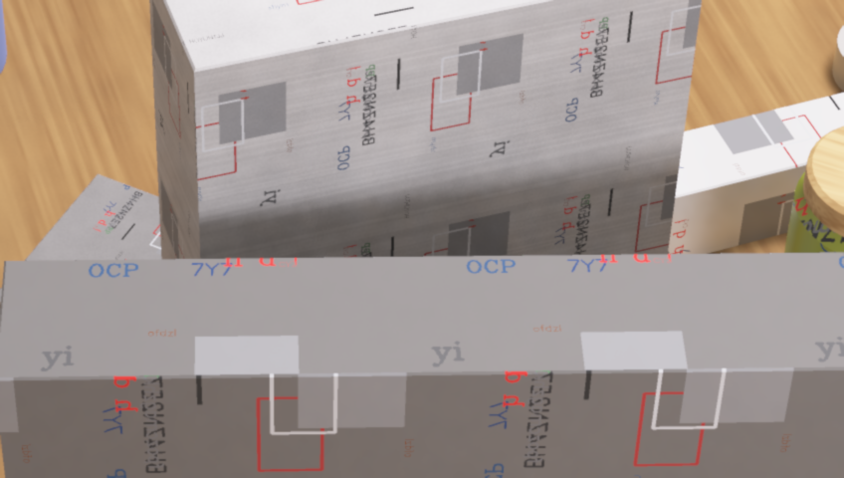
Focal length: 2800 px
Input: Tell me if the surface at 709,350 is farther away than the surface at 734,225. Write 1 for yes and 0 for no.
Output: 0
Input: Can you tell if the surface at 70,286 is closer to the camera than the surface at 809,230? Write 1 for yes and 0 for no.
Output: 1
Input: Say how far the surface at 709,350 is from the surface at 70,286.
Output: Approximately 22 centimetres.
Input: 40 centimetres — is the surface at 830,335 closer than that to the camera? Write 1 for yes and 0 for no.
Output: 0
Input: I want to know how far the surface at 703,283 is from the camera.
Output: I'd estimate 97 centimetres.
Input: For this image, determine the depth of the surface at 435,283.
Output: The depth is 97 centimetres.
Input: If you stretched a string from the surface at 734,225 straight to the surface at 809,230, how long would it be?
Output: I get 16 centimetres.
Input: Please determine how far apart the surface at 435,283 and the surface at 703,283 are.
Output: ~9 centimetres
